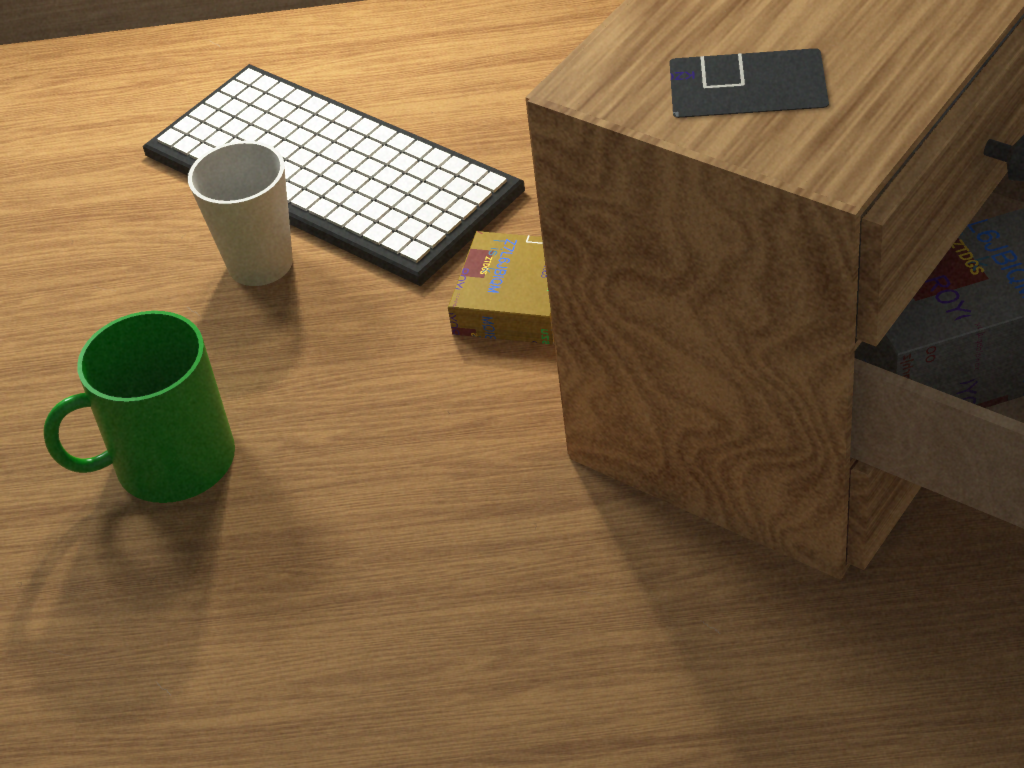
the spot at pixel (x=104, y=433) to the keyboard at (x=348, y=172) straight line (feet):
1
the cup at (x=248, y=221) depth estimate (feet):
5
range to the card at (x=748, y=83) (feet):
3
